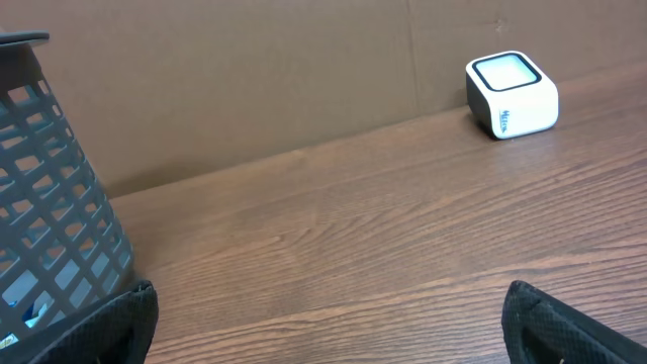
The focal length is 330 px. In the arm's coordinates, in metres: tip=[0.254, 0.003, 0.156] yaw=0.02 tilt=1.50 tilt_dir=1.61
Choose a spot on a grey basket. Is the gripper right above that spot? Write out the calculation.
Grey basket: pixel (66, 249)
Where the gripper would land: below the picture
Error right in the picture ≈ -0.262 m
Error up in the picture ≈ 0.161 m
Picture right, in the arm's axes = (cos(yaw), sin(yaw)) = (cos(0.02), sin(0.02)) = (1.000, 0.020)
Picture up, in the arm's axes = (-sin(yaw), cos(yaw)) = (-0.020, 1.000)
Move = error right × picture right + error up × picture up = -0.262 × (1.000, 0.020) + 0.161 × (-0.020, 1.000) = (-0.265, 0.156) m
New position = tip + move = (0.254, 0.003) + (-0.265, 0.156) = (-0.011, 0.159) m
Distance to move = √((-0.265)² + 0.156²) = 0.308 m
Lined up (within 0.02 m)? 0.308 ≥ 0.02, so no
